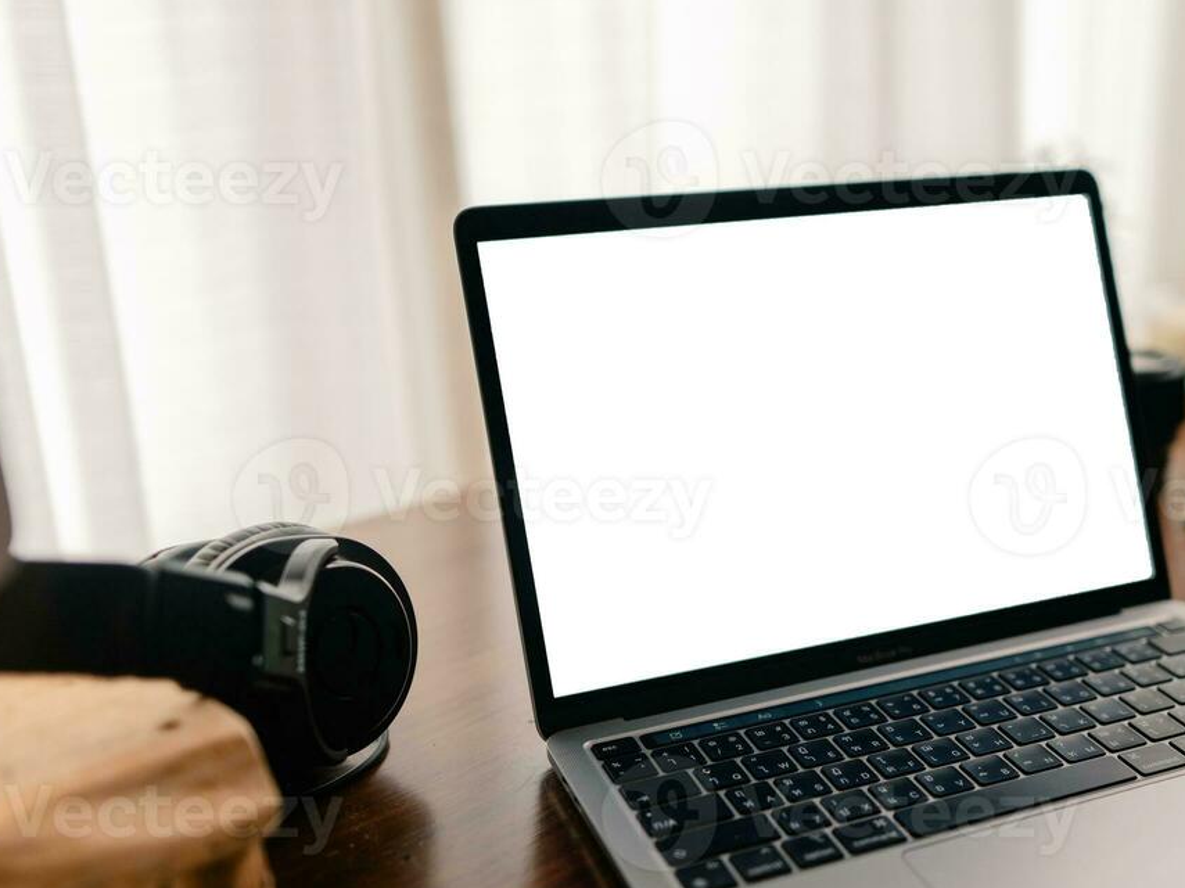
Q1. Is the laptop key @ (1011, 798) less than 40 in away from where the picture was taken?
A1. yes

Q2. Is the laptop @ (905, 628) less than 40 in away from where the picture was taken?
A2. yes

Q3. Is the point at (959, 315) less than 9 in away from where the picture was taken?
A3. no

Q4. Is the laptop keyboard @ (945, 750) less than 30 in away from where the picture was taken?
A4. yes

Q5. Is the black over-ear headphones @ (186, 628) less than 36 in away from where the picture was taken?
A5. yes

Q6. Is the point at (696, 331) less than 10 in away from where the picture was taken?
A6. no

